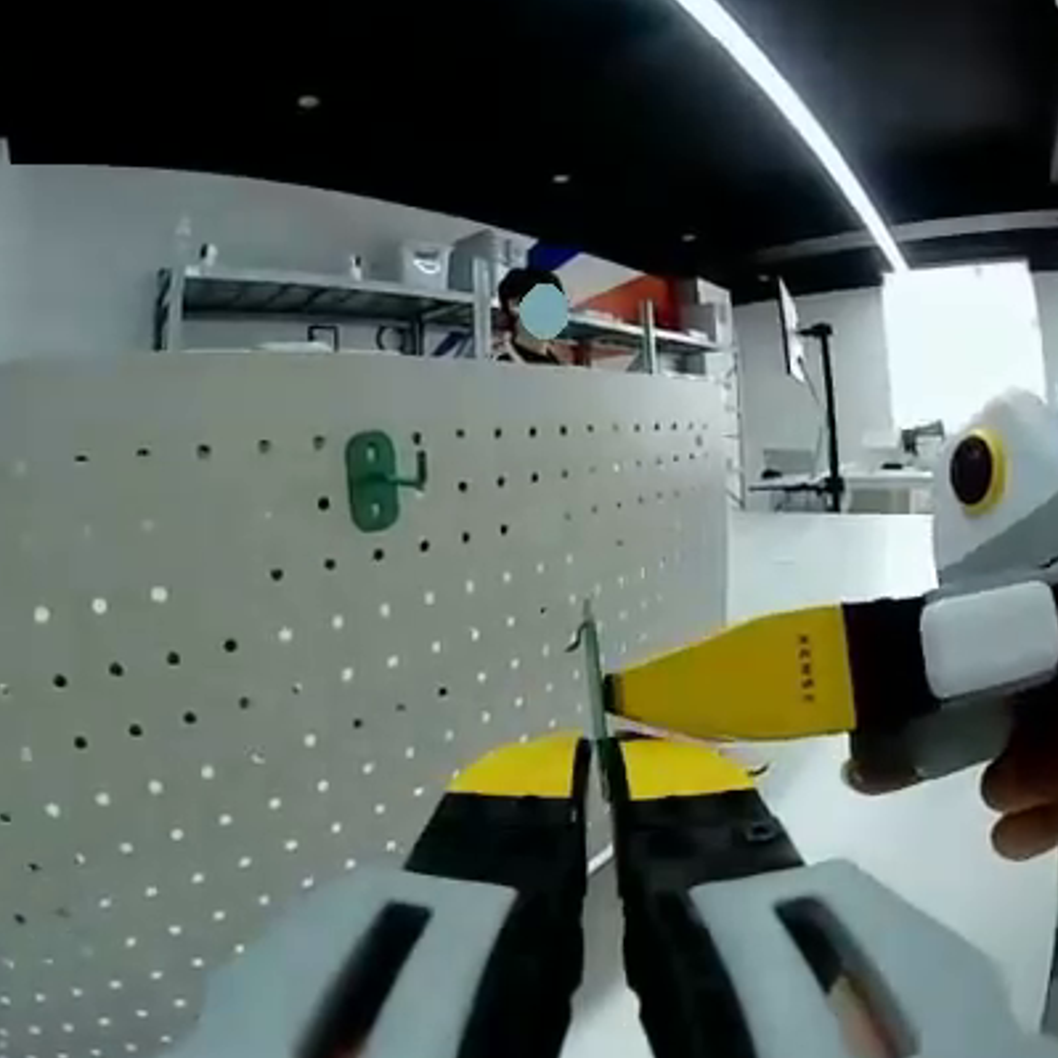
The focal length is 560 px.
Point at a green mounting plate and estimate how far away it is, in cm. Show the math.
Pixel: (375, 478)
Edges: (384, 430), (384, 529)
Span in the image = 529 - 430 = 99 px
Physical span: about 4.4 cm
Distance from the camera = focal length * physical span / span in the image = 560 * 4.4 / 99 = 24.9 cm
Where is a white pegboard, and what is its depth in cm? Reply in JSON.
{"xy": [133, 674], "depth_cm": 14.8}
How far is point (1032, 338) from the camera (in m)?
4.096
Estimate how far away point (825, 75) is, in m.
2.328
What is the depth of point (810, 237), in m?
4.584
